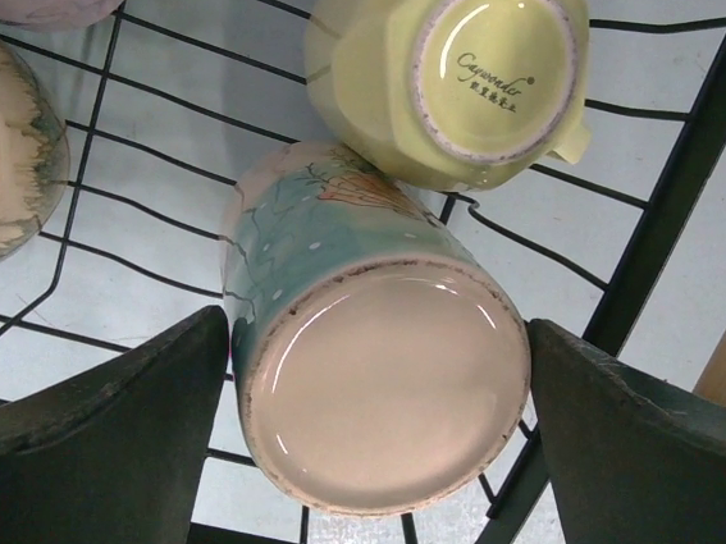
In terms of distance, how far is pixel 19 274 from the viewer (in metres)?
0.289

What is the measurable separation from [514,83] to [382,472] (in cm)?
10.7

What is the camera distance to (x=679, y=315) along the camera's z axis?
32.4cm

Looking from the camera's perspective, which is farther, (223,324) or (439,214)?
(439,214)

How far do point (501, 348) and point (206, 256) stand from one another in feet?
0.650

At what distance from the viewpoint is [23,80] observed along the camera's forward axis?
0.202 meters

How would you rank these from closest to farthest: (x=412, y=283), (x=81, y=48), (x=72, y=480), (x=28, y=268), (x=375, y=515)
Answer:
(x=72, y=480) < (x=412, y=283) < (x=375, y=515) < (x=81, y=48) < (x=28, y=268)

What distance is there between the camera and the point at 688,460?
0.228ft

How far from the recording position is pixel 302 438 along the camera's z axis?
0.430ft

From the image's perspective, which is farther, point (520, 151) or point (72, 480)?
point (520, 151)

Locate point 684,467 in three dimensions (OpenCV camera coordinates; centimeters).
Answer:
(4.2, 2.6, 7.1)

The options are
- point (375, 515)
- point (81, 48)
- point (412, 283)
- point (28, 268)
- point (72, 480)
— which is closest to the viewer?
point (72, 480)

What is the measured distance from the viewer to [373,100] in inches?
5.59

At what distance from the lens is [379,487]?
14.0 centimetres

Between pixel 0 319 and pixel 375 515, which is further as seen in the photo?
pixel 0 319

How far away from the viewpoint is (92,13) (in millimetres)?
232

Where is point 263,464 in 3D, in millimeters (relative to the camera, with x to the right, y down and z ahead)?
(-24, 46, 132)

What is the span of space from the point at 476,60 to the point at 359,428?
0.098 metres

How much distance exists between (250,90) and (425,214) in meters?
0.147

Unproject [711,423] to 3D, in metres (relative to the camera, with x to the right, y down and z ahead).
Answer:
(0.050, 0.022, 0.076)

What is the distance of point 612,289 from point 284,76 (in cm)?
18.1

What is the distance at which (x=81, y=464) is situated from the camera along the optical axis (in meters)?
0.080

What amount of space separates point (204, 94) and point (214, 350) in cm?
16.7
